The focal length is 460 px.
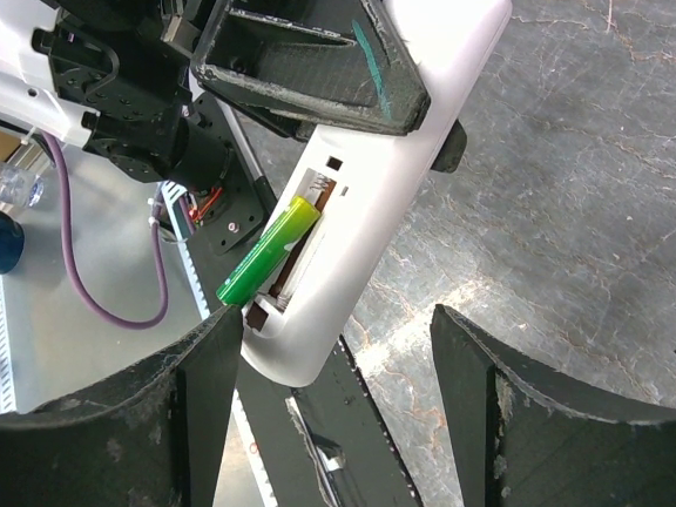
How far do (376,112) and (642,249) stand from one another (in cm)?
24.2

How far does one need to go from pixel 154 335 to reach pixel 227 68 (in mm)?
405

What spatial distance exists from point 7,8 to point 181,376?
0.864ft

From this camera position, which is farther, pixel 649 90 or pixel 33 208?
pixel 33 208

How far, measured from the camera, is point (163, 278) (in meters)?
0.478

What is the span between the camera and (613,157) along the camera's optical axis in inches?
11.95

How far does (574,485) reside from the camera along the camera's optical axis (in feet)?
0.198

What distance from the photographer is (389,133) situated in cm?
12.7

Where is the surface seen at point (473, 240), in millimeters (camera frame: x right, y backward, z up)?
(101, -340, 10)

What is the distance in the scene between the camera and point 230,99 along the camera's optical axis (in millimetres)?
170

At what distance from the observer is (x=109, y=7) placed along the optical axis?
223 millimetres

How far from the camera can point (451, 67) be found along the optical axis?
135 millimetres

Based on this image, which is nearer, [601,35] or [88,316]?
[601,35]

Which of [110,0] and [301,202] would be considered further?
[110,0]

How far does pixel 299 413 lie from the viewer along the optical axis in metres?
0.378

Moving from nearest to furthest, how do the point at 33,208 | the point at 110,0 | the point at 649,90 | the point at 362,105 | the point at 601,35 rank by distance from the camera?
1. the point at 362,105
2. the point at 110,0
3. the point at 649,90
4. the point at 601,35
5. the point at 33,208

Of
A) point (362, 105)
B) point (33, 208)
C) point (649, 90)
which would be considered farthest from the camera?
point (33, 208)

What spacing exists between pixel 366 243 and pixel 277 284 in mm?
32

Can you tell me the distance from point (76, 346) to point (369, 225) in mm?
554

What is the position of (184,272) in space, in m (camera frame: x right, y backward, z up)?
(-0.164, -0.493, -0.021)

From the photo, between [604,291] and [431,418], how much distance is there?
0.145m

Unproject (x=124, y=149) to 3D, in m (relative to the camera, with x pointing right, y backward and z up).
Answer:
(-0.174, -0.374, 0.085)

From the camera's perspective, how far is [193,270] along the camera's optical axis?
1.592 ft
